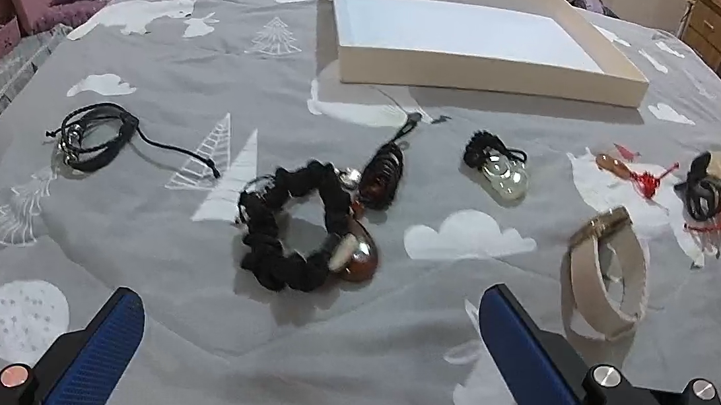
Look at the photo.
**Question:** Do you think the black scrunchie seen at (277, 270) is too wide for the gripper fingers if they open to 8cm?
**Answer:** No

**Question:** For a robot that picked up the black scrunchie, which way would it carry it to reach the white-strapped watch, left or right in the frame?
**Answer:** right

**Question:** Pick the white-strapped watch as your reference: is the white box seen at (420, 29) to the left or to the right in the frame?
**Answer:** left

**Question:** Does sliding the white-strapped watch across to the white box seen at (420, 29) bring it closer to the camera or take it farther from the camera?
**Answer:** farther

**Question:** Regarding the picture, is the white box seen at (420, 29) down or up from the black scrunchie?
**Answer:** up

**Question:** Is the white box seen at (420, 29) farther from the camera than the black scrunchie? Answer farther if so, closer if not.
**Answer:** farther

